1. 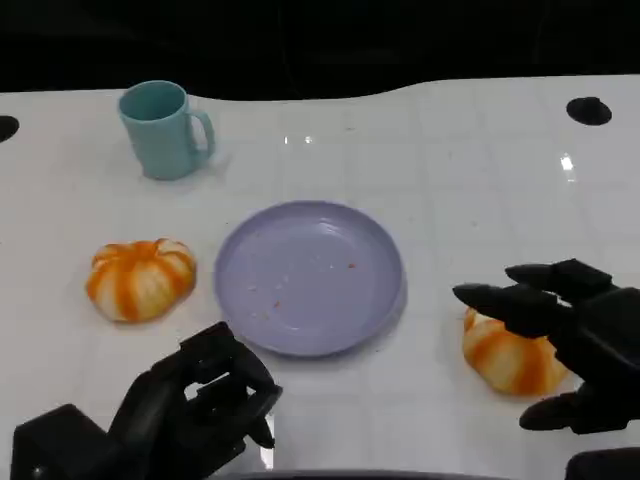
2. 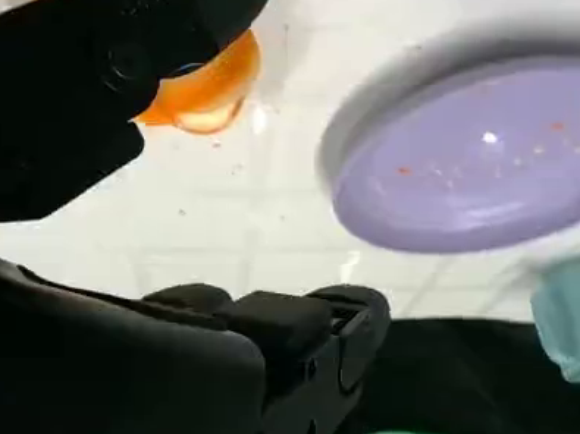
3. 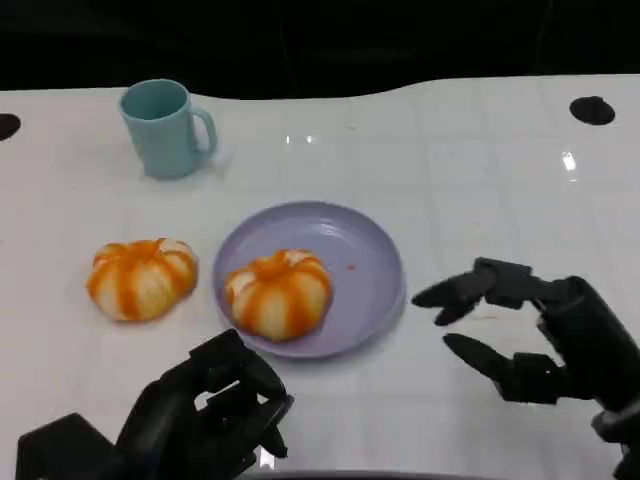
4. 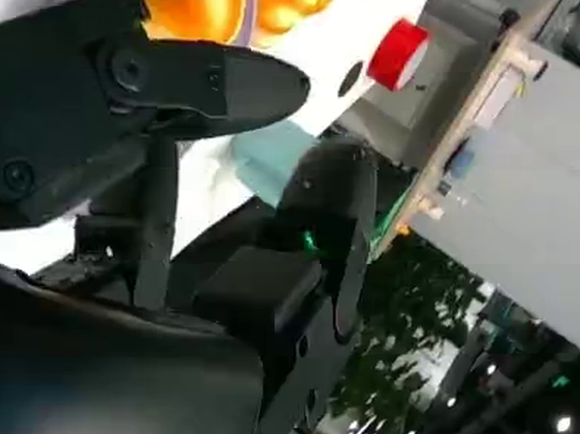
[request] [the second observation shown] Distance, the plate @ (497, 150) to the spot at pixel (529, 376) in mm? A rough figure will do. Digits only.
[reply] 673
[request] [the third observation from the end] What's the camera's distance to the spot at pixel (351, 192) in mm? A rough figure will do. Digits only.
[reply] 366
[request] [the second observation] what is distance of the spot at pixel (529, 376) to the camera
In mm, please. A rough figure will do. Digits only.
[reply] 912
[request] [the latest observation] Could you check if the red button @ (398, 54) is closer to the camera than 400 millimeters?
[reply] no
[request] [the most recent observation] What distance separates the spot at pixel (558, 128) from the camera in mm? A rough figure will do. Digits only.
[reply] 2151
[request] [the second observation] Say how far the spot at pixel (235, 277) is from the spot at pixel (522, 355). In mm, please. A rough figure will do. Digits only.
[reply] 617
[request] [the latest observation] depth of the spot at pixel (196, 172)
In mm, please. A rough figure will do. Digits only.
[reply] 551
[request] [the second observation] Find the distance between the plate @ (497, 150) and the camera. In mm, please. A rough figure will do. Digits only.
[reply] 361
